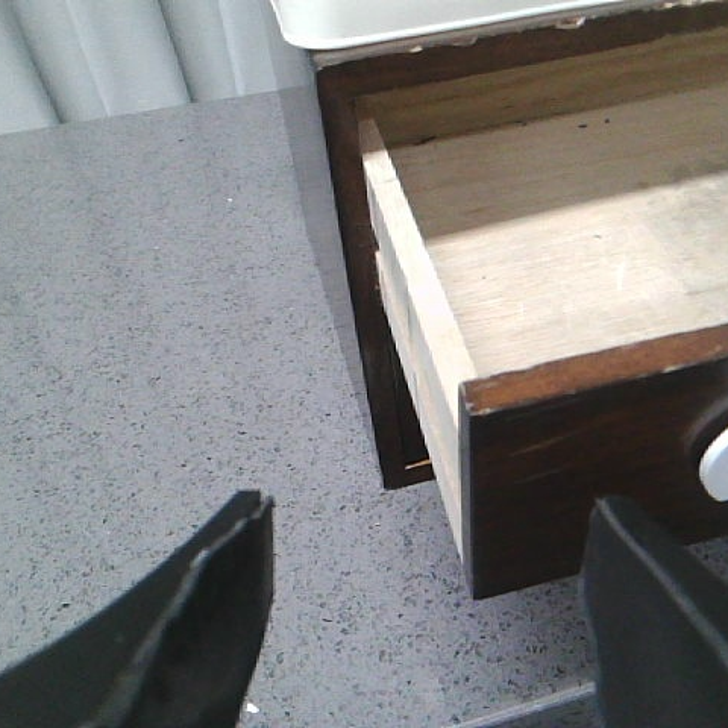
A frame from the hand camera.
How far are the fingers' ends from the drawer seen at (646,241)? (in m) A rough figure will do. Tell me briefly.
About 0.22 meters from the drawer seen at (646,241).
